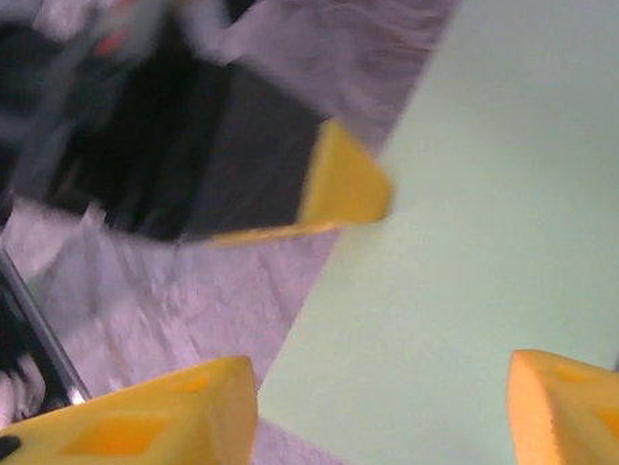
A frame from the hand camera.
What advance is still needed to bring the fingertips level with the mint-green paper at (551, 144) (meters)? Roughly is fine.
0.11
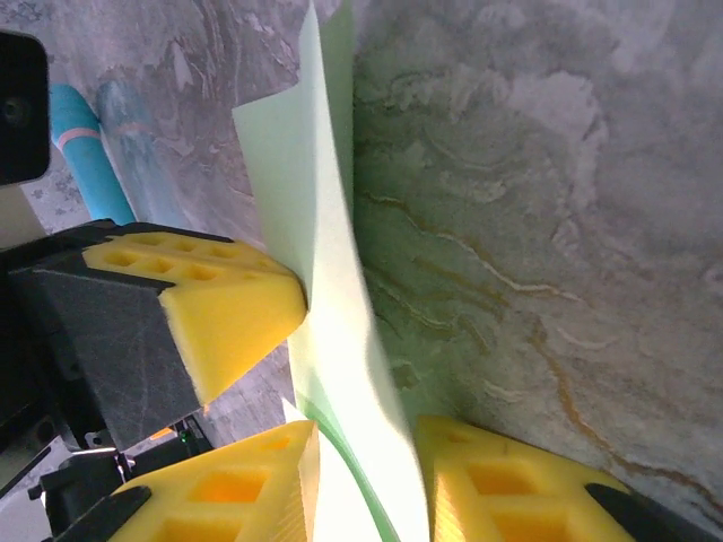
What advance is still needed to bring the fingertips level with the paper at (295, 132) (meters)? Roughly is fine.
0.05
